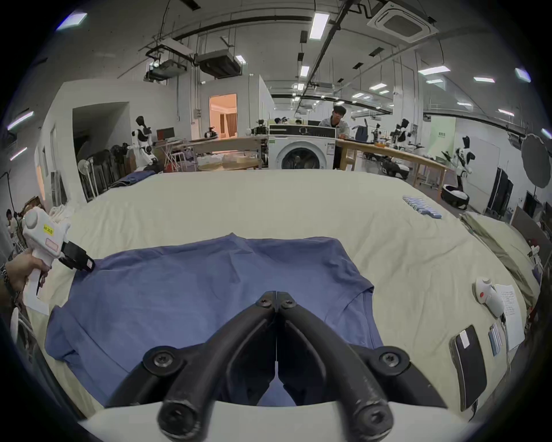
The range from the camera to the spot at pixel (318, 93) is 639 centimeters.
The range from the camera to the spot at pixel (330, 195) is 57 centimeters.
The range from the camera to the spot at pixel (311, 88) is 624 centimeters.
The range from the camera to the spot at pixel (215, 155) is 185 centimeters.
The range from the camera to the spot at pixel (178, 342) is 16 centimeters.
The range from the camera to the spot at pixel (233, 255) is 31 centimeters.
